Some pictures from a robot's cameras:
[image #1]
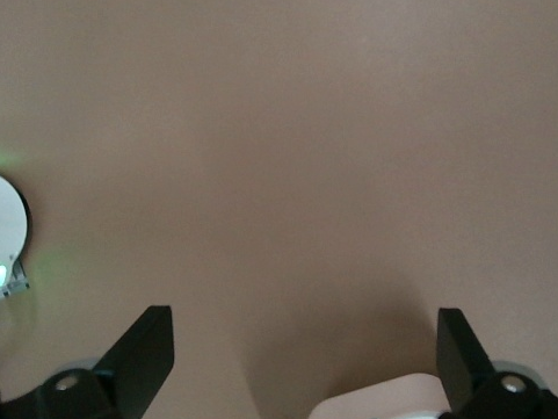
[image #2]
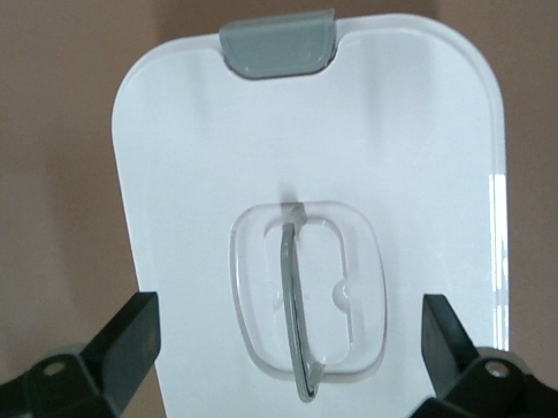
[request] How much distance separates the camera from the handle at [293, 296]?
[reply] Approximately 27.5 centimetres.
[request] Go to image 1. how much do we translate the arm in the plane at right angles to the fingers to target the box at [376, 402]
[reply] Right by 5.7 centimetres and down by 23.0 centimetres.
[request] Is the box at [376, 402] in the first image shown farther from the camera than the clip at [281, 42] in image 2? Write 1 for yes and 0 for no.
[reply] 1
